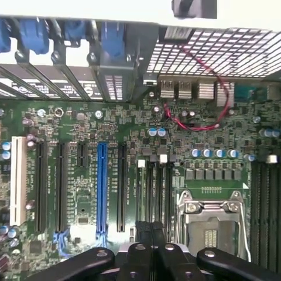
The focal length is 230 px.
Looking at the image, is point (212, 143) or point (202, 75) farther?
point (212, 143)

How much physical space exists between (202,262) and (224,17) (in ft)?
0.333

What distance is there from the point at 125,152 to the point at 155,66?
91mm

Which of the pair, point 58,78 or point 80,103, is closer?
point 58,78

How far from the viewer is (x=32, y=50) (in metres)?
0.126

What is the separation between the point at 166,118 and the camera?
9.72 inches

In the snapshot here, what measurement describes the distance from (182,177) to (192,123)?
5.9cm

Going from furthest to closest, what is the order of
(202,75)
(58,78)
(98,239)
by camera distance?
(98,239)
(202,75)
(58,78)

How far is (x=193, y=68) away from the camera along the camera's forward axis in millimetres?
197

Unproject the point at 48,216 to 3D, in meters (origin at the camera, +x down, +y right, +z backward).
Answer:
(0.079, -0.096, -0.237)

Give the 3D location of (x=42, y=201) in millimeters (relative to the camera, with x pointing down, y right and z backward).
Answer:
(62, -100, -235)

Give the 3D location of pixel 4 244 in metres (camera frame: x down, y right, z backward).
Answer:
(0.107, -0.140, -0.233)

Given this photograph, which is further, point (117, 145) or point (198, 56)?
point (117, 145)

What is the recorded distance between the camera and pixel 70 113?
0.241 metres

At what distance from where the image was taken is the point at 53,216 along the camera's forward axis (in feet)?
0.778

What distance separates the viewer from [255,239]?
0.251m

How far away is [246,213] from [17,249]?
247 mm

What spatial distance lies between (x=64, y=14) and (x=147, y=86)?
5.99 inches

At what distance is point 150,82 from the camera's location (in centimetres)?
22.1

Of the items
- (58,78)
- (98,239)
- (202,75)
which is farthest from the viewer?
(98,239)

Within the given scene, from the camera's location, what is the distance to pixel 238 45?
149 millimetres

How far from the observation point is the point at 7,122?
23.6 centimetres

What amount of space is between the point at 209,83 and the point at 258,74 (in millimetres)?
43
